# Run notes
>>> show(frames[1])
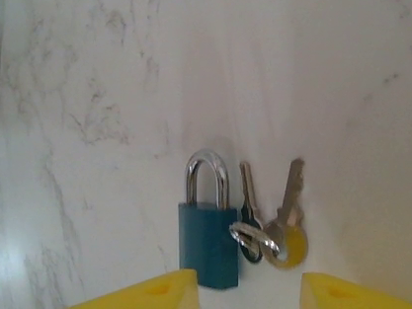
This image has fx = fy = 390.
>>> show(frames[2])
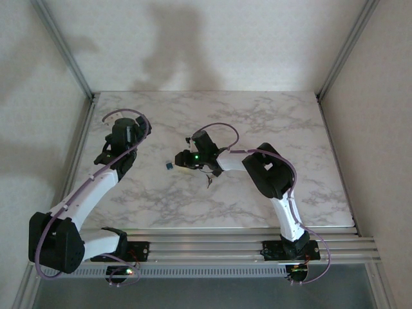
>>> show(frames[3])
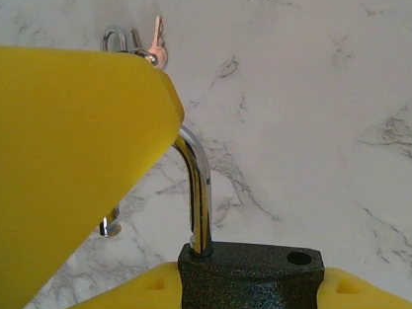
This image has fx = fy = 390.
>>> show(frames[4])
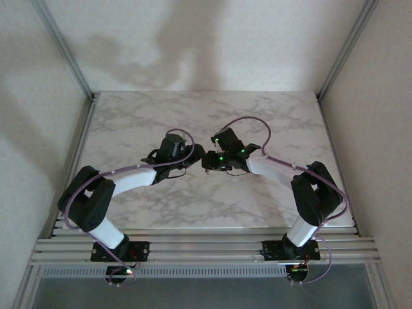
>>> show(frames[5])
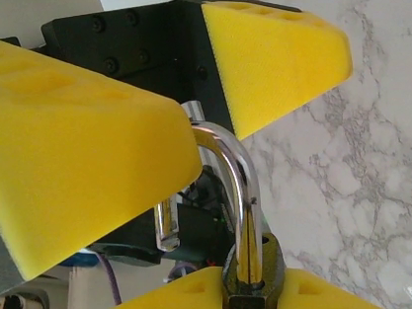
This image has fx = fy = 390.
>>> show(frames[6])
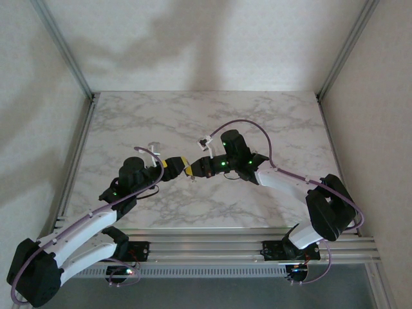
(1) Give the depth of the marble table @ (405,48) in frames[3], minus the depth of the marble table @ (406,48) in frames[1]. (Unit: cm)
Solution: 6.5 cm
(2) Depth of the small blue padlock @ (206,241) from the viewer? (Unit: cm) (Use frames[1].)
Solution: 12.1 cm
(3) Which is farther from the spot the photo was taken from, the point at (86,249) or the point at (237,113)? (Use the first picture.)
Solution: the point at (86,249)
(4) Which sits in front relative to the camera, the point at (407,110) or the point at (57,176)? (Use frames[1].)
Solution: the point at (407,110)
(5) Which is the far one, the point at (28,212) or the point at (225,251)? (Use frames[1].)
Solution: the point at (28,212)
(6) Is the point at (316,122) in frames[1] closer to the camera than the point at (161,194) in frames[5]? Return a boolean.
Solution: false
